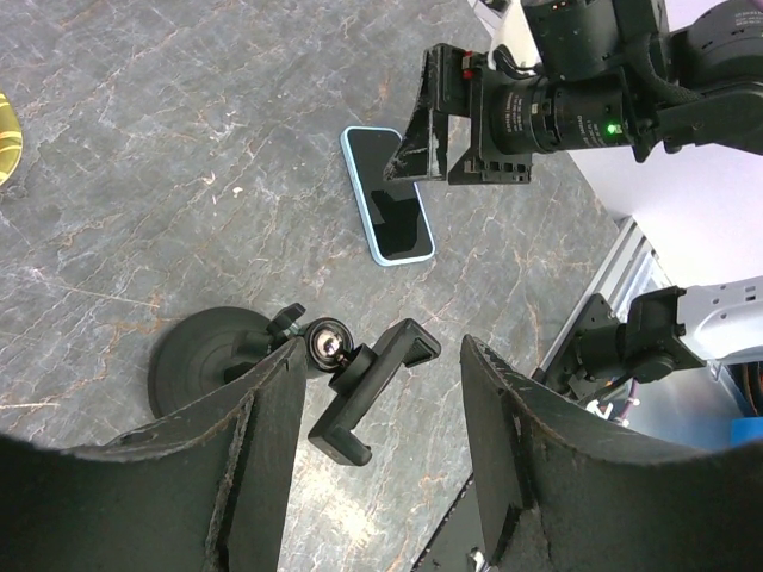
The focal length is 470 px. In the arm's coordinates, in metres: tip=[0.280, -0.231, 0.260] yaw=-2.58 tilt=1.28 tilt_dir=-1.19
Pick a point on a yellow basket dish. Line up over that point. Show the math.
Yellow basket dish: pixel (12, 142)
Going straight down, the gripper lands at: (217, 410)
Gap right in the picture ≈ -0.153 m
Gap up in the picture ≈ 0.154 m
Picture right, in the arm's axes = (cos(yaw), sin(yaw)) = (cos(-2.58), sin(-2.58)) = (-0.846, -0.533)
Picture up, in the arm's axes = (-sin(yaw), cos(yaw)) = (0.533, -0.846)
Move = gap right × picture right + gap up × picture up = -0.153 × (-0.846, -0.533) + 0.154 × (0.533, -0.846) = (0.212, -0.049) m
Goal = tip + move = (0.280, -0.231) + (0.212, -0.049) = (0.492, -0.280) m
Distance to move = √(0.212² + (-0.049)²) = 0.218 m
Lined up to begin with (within 0.02 m)? 0.218 ≥ 0.02, so no
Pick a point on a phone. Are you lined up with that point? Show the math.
Phone: pixel (398, 232)
Going straight down, the gripper lands at: (217, 410)
Gap right in the picture ≈ 0.157 m
Gap up in the picture ≈ 0.184 m
Picture right, in the arm's axes = (cos(yaw), sin(yaw)) = (cos(-2.58), sin(-2.58)) = (-0.846, -0.533)
Picture up, in the arm's axes = (-sin(yaw), cos(yaw)) = (0.533, -0.846)
Move = gap right × picture right + gap up × picture up = 0.157 × (-0.846, -0.533) + 0.184 × (0.533, -0.846) = (-0.035, -0.239) m
Goal = tip + move = (0.280, -0.231) + (-0.035, -0.239) = (0.245, -0.470) m
Distance to move = √((-0.035)² + (-0.239)²) = 0.242 m
Lined up (within 0.02 m)? 0.242 ≥ 0.02, so no
